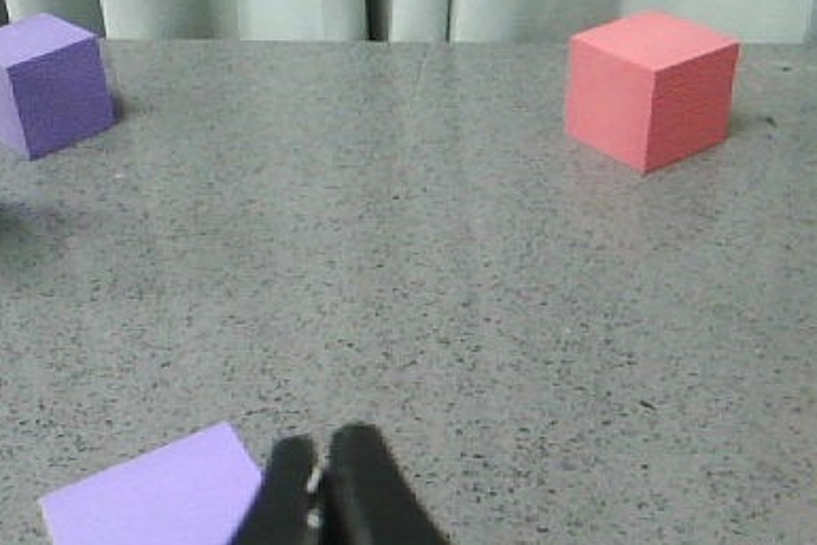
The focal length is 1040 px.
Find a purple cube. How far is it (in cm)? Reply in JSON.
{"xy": [35, 71], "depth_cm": 59.6}
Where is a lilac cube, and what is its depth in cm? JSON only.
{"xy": [143, 526], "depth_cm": 29.4}
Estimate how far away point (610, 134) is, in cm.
56.5
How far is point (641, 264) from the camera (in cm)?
48.6
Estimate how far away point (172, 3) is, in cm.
77.4
